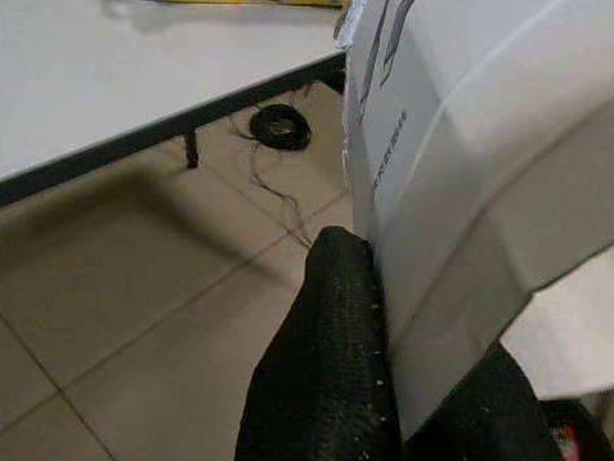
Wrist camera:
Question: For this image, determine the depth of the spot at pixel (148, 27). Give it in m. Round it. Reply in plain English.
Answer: About 0.34 metres from the camera.

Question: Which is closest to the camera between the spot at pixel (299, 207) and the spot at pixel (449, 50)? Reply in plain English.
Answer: The spot at pixel (449, 50) is closest.

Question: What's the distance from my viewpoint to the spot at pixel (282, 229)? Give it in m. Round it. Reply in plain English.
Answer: I'd say 1.16 metres.

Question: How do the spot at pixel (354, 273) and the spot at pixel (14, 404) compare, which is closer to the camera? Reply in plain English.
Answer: the spot at pixel (354, 273)

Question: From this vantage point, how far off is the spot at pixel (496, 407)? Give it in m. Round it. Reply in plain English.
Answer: Estimated at 0.06 metres.

